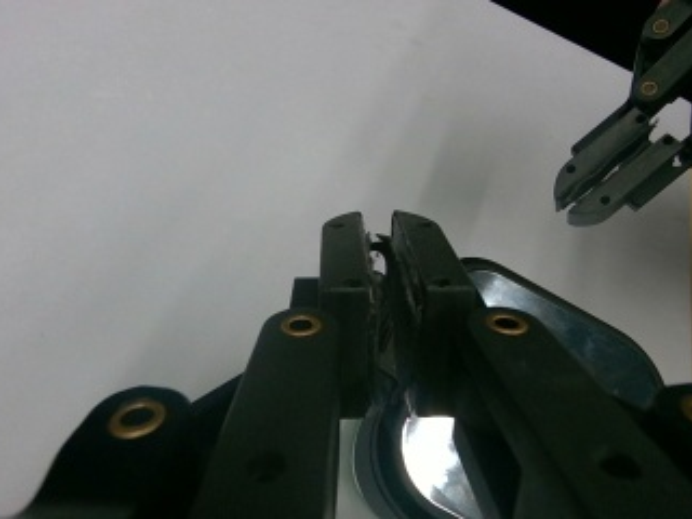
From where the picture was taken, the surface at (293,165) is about 24.7 centimeters away.
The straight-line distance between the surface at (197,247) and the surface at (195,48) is 13.5 centimeters.
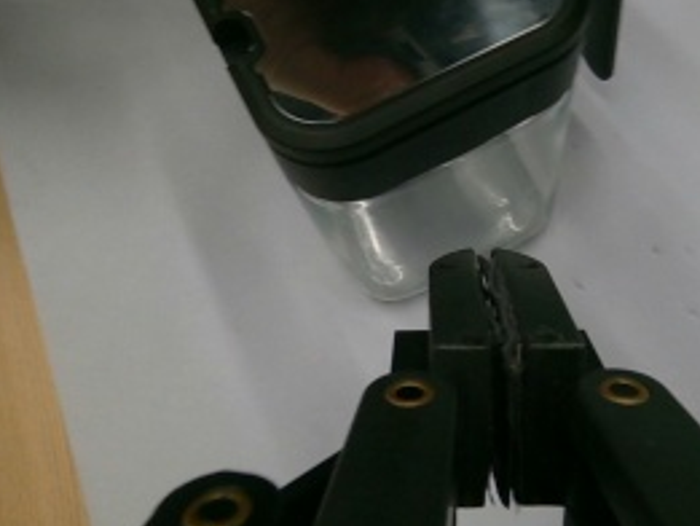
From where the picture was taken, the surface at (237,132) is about 23.1 centimeters away.
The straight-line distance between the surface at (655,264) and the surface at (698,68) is 8.1 centimeters.
